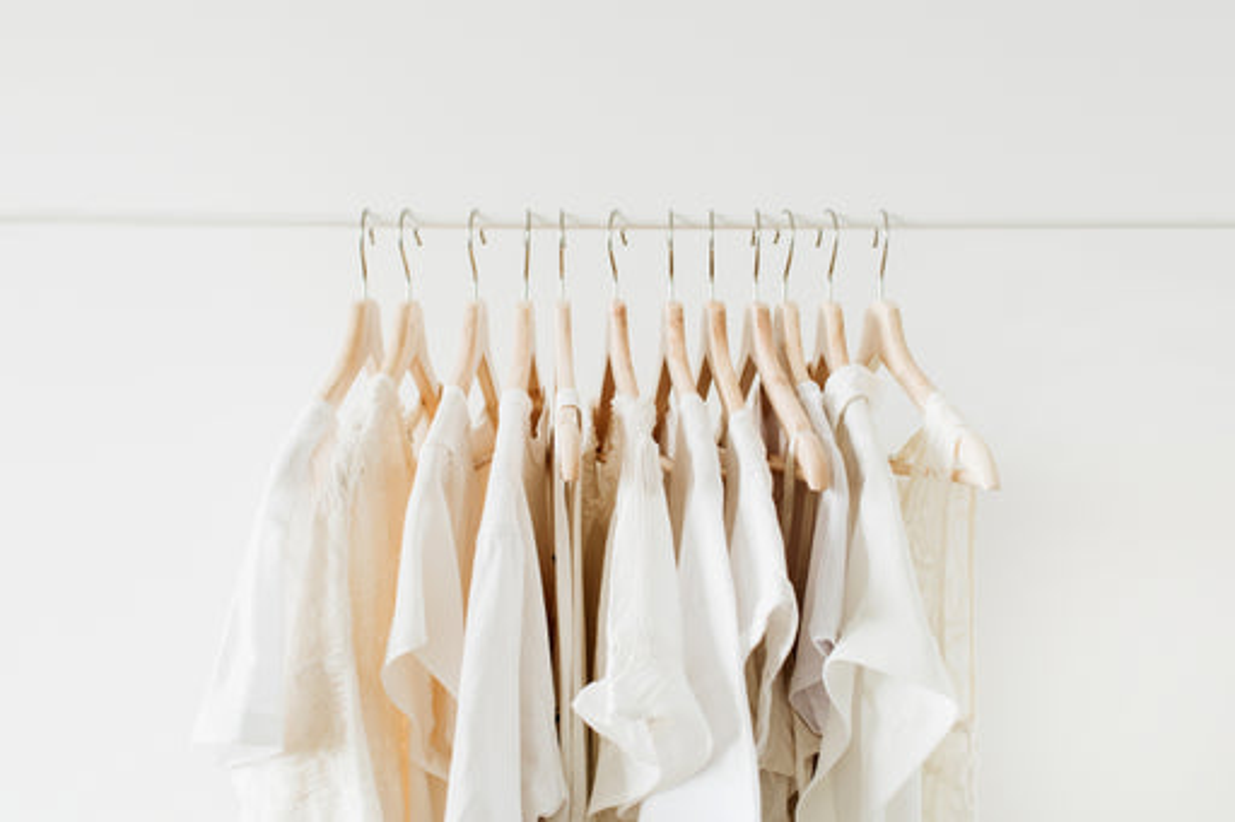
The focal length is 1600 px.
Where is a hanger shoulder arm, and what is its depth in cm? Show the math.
Position in the image: (565, 415)
Edges: (563, 300), (570, 480)
Span in the image = sqrt((570 - 563)^2 + (480 - 300)^2) = 180 px
Real span ≈ 16.2 cm
Distance from the camera = focal length * real span / span in the image = 1600 * 16.2 / 180 = 144.0 cm
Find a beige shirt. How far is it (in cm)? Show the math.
Position in the image: (510, 644)
Edges: (500, 818), (519, 389)
Span in the image = sqrt((519 - 500)^2 + (818 - 389)^2) = 429 px
Real span ≈ 37.4 cm
Distance from the camera = focal length * real span / span in the image = 1600 * 37.4 / 429 = 139.5 cm
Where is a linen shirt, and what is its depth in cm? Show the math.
Position in the image: (379, 572)
Edges: (375, 379), (384, 818)
Span in the image = sqrt((384 - 375)^2 + (818 - 379)^2) = 439 px
Real span ≈ 40.4 cm
Distance from the camera = focal length * real span / span in the image = 1600 * 40.4 / 439 = 147.2 cm
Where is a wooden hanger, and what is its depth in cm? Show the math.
Position in the image: (912, 374)
Edges: (876, 227), (982, 488)
Span in the image = sqrt((982 - 876)^2 + (488 - 227)^2) = 282 px
Real span ≈ 28.3 cm
Distance from the camera = focal length * real span / span in the image = 1600 * 28.3 / 282 = 160.6 cm
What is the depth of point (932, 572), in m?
1.598
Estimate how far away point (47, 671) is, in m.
2.067
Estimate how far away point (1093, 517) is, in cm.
210.9
